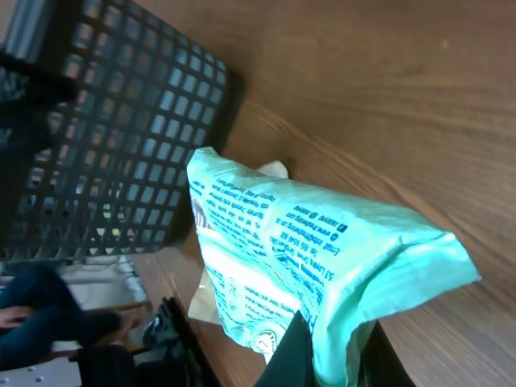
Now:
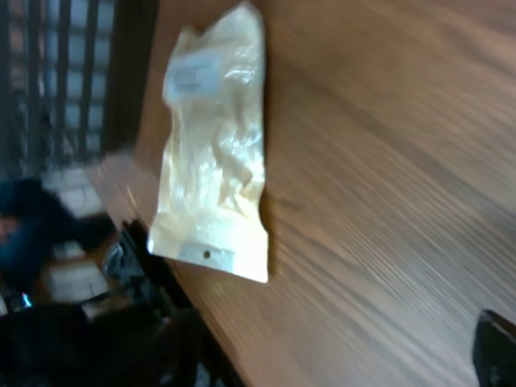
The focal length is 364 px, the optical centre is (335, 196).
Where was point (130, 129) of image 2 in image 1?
[184, 230]
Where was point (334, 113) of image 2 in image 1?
hidden
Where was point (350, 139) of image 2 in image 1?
hidden
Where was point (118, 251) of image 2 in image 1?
[154, 321]
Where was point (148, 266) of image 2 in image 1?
[180, 334]
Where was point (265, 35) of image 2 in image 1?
[291, 179]
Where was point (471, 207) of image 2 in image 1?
hidden
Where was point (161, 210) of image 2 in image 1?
[202, 286]
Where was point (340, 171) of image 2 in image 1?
hidden
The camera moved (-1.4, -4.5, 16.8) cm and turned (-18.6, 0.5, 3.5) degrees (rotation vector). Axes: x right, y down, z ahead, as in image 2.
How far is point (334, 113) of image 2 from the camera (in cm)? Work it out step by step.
In image 1: hidden, so can't triangulate
Depth by eye ≈ 25.6 cm
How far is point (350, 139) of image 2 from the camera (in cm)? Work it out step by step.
In image 1: hidden, so can't triangulate
Depth by eye ≈ 24.9 cm
